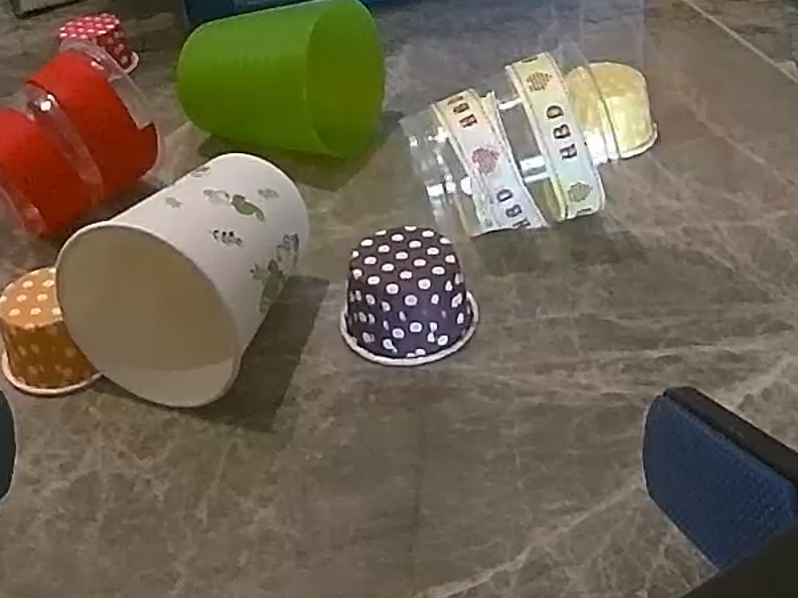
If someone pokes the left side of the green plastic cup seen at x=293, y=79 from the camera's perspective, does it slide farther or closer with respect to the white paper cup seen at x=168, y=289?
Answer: Farther
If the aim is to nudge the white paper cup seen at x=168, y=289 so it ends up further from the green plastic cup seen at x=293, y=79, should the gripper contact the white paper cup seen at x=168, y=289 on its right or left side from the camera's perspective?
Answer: Right
